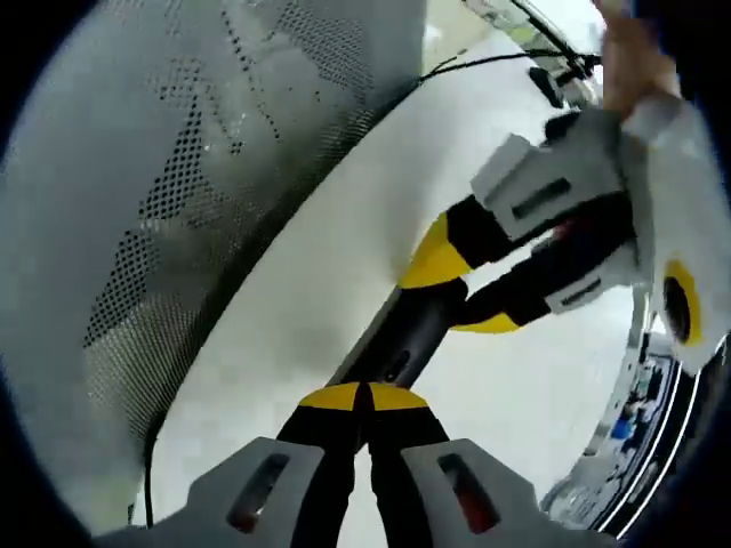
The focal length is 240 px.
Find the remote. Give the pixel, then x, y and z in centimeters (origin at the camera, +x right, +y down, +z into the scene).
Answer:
(402,333), at (2.2, 3.3, 13.0)

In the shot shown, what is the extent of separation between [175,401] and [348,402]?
11.1cm

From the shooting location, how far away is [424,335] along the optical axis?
0.131 metres

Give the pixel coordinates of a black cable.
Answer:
[492, 57]

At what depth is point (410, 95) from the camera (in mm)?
154

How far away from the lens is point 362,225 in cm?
13.7

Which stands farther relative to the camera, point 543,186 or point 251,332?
point 251,332

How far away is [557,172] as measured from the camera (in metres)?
0.057

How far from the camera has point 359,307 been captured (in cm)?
13.5

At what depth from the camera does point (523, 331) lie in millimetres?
186

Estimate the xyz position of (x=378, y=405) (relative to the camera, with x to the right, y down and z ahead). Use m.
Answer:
(0.006, 0.050, 0.083)

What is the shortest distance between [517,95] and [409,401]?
39.1 centimetres

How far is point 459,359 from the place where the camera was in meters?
0.159

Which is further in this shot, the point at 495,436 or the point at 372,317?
the point at 495,436

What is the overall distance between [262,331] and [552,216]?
0.144 metres

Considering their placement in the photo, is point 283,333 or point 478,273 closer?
point 283,333

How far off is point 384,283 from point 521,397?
0.674ft

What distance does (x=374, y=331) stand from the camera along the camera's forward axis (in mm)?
137

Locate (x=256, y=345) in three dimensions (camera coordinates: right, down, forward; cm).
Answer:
(-5.7, 3.8, 11.6)
